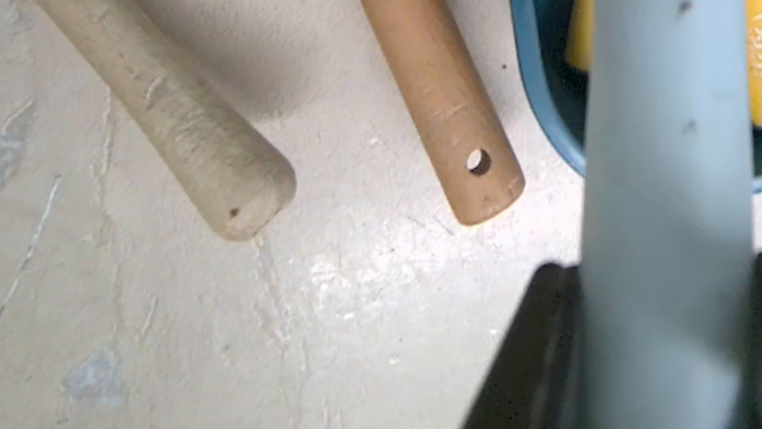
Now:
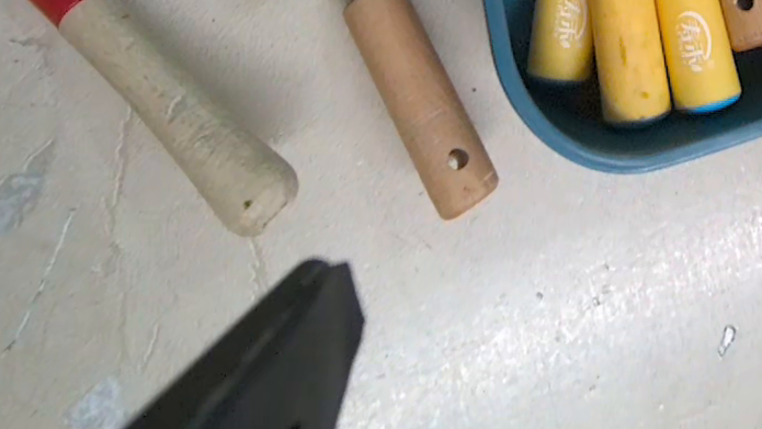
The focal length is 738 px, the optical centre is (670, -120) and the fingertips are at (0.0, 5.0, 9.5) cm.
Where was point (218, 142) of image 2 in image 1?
[203, 137]
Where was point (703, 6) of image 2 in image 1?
out of view
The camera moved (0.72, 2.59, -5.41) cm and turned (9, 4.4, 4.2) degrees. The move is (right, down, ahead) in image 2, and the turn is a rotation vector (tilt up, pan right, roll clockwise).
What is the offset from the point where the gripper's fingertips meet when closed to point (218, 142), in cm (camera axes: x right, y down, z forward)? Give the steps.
In image 1: (203, 137)
Lens distortion: small
With the camera's turn undone = (203, 137) rotated by (-9, -4.4, -4.2) degrees = (106, 337)
Shift in y = 337 - 142 = 195 px
Pixels from centre = 337 - (-120) = 457 px
Depth = (focal length * move down - pixels from centre * move ahead) / shift = (738 * 2.59 - 457 * (-5.41)) / 195 = (1911.42 - (-2472.37)) / 195 = 4383.79 / 195 = 22.5 cm
Right of the camera ~ -13.8 cm
Down from the camera ~ 7.5 cm
From the fingertips = (right, down, depth) - fingertips = (-13.8, 7.5, 22.5) - (0.0, 5.0, 9.5) = (-13.8, 2.5, 13.0) cm
If I closed now, would that point be between the fingertips? no
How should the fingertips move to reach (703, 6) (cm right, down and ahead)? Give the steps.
In image 1: out of view, so can't triangulate
Depth ~ 26.8 cm
Right of the camera ~ 1.2 cm
Down from the camera ~ 4.3 cm
From the fingertips = (right, down, depth) - fingertips = (1.2, 4.3, 26.8) - (0.0, 5.0, 9.5) = (1.2, -0.7, 17.3) cm
If I closed now, would that point be between the fingertips? no
